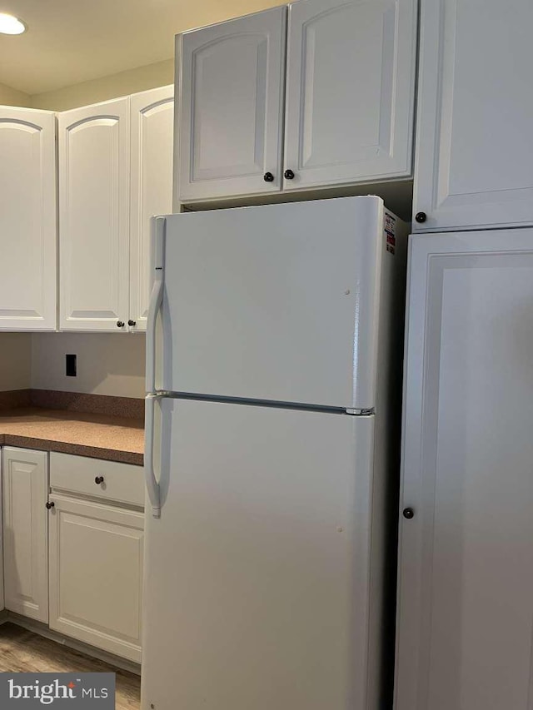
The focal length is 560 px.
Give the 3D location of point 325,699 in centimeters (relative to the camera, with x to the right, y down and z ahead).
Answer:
(15, 90, 146)

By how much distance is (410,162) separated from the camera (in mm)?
1556

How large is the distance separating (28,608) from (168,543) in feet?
3.58

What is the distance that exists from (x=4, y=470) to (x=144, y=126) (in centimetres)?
156

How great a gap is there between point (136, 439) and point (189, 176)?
107 cm

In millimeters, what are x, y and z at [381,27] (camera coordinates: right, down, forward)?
(322, -922, 1576)

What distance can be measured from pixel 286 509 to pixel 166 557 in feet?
1.42

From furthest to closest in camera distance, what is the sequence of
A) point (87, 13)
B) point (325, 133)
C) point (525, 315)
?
point (87, 13) → point (325, 133) → point (525, 315)

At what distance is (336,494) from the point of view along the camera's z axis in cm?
143

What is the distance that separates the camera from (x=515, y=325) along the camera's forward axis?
141 centimetres

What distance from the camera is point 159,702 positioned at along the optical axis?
1.69 metres

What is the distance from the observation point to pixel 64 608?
225 cm

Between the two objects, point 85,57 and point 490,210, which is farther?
point 85,57

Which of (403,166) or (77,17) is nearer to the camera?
(403,166)

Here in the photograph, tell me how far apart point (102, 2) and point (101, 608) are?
2.34 m

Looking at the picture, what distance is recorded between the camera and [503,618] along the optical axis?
1.45m

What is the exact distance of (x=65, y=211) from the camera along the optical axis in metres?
2.57

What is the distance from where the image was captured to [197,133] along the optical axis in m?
1.85

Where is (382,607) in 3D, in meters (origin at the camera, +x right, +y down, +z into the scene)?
(0.33, 0.71, 1.58)

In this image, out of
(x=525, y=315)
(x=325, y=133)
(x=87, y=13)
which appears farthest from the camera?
(x=87, y=13)

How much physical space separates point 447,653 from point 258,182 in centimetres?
147

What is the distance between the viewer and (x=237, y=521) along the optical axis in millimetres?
1567

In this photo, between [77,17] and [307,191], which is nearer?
[307,191]
